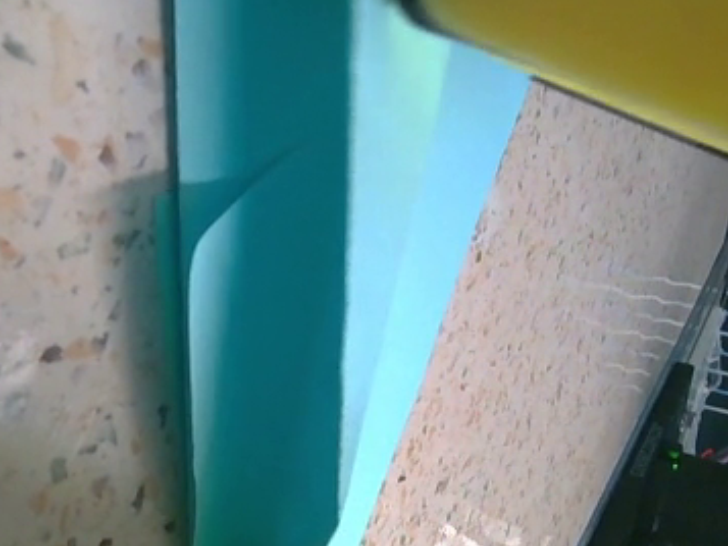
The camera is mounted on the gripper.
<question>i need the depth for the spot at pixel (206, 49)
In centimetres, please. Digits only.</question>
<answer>6.4</answer>
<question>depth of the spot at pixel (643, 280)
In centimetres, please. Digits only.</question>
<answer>31.0</answer>
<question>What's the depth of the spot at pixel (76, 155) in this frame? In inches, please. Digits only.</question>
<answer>2.3</answer>
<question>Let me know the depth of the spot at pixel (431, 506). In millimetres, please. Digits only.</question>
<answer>149</answer>
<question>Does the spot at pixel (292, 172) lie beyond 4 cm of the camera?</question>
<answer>Yes</answer>
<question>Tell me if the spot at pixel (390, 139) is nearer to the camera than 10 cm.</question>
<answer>Yes</answer>
